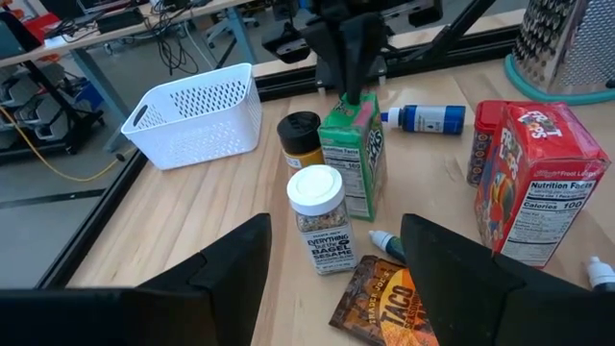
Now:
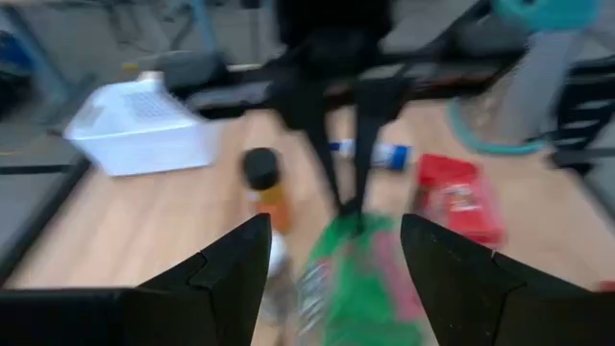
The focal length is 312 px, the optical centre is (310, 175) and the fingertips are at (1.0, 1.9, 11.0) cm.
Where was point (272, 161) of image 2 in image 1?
[310, 123]
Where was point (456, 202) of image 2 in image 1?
[532, 129]
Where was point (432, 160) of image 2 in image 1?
[491, 107]
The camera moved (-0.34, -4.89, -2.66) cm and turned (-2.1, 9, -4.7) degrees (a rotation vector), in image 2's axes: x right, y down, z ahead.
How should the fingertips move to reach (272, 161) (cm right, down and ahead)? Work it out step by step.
Match in image 1: (310, 123)
Lens distortion: small
Corrected for the turn = (310, 123) rotated by (2.1, -9, 4.7) degrees = (265, 109)
Disparity in y = 109 - 161 = -52 px
Pixels from centre = 109 - 175 = -66 px
Depth = (focal length * move down - pixels from centre * move ahead) / disparity = (312 * (-4.89) - (-66) * (-2.66)) / (-52) = (-1525.68 - 175.56) / (-52) = -1701.24 / (-52) = 32.7 cm
Right of the camera = (x - centre x) * depth / focal length = (272 - 310) * 32.7 / 312 = -4.0 cm
Down from the camera = (y - centre y) * depth / focal length = (161 - 175) * 32.7 / 312 = -1.5 cm
Offset = (right, down, depth) - fingertips = (-4.0, -1.5, 32.7) - (1.0, 1.9, 11.0) = (-5.0, -3.4, 21.7) cm
Is that point where the fingertips would close? no
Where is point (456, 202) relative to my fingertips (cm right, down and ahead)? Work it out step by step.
Match in image 1: (532, 129)
Lens distortion: small
Corrected for the turn = (532, 129) rotated by (2.1, -9, 4.7) degrees = (469, 137)
Disparity in y = 137 - 202 = -65 px
Pixels from centre = 137 - 175 = -38 px
Depth = (focal length * move down - pixels from centre * move ahead) / disparity = (312 * (-4.89) - (-38) * (-2.66)) / (-65) = (-1525.68 - 101.08) / (-65) = -1626.76 / (-65) = 25.0 cm
Right of the camera ≈ 11.9 cm
Down from the camera ≈ 2.1 cm
Offset = (right, down, depth) - fingertips = (11.9, 2.1, 25.0) - (1.0, 1.9, 11.0) = (10.9, 0.2, 14.0) cm
Is that point where the fingertips would close? no
